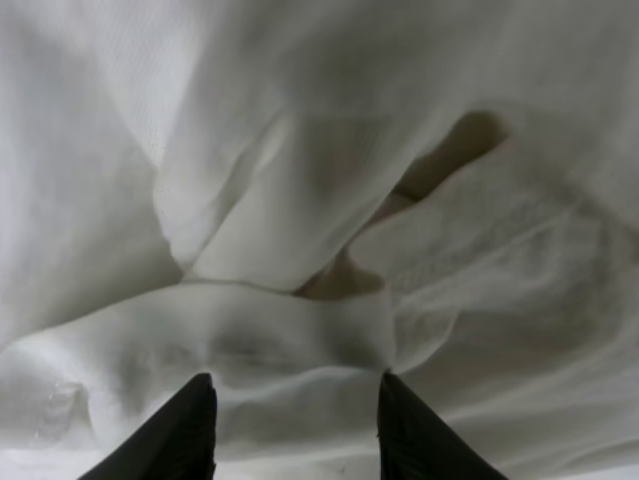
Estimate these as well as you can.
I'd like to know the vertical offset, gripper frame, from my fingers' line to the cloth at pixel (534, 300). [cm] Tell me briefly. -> Shift 1.1 cm up to line up.
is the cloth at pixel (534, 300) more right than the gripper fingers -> Yes.
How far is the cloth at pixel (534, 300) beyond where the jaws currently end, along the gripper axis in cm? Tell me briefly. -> 2.0 cm.
